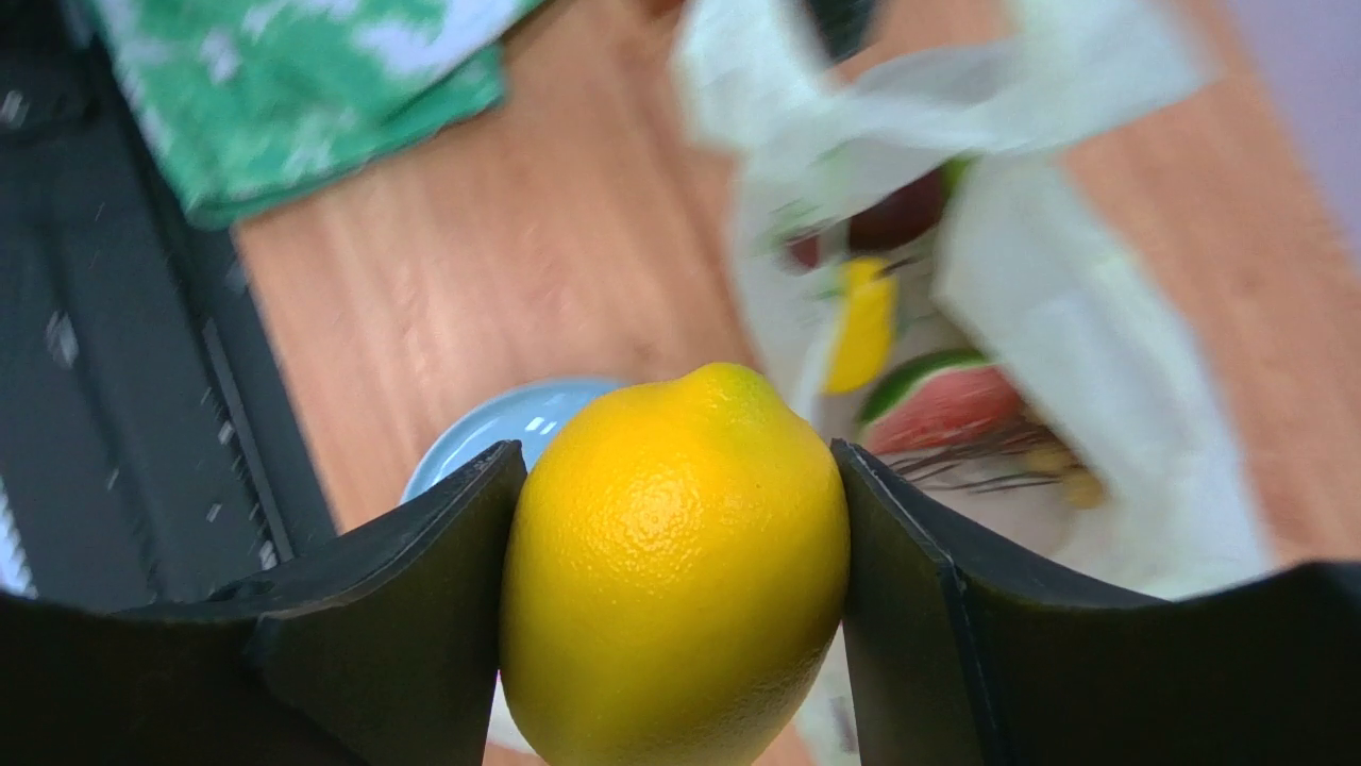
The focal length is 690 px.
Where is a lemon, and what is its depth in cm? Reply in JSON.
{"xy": [679, 622], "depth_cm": 9.3}
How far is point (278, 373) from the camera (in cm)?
40.4
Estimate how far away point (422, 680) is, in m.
0.091
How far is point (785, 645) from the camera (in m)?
0.100
